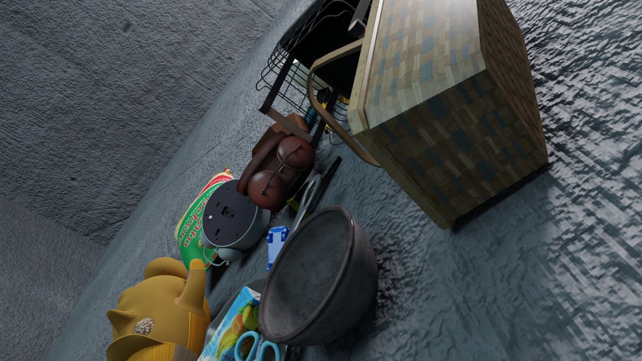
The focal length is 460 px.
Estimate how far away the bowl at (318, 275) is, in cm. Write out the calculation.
Opposite edges: (319, 209), (319, 345)
True size: about 13.5 cm
Size in the image = 345 - 209 = 136 px
Depth = focal length * true size / size in the image = 460 * 13.5 / 136 = 45.7 cm
